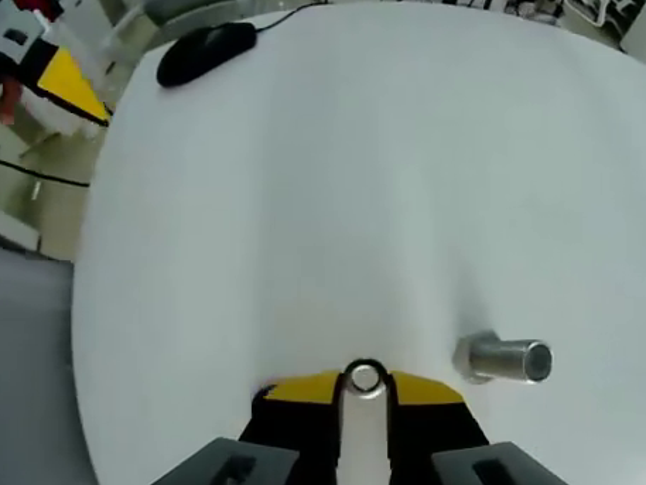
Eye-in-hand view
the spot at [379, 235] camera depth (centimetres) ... 17.8
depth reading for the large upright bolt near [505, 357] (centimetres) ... 10.4
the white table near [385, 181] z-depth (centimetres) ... 18.9
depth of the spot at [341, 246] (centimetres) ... 17.8
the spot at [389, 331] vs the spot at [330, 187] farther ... spot at [330, 187]
